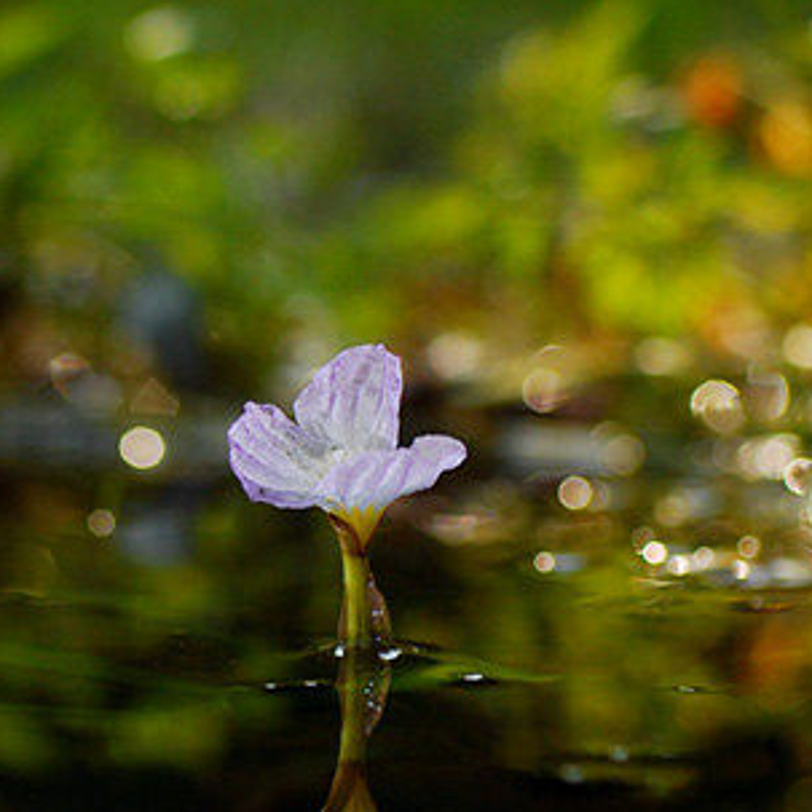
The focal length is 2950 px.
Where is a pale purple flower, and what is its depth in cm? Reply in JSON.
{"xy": [339, 446], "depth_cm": 35.9}
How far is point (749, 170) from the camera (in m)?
0.562
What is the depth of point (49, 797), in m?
0.325
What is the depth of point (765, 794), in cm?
32.8
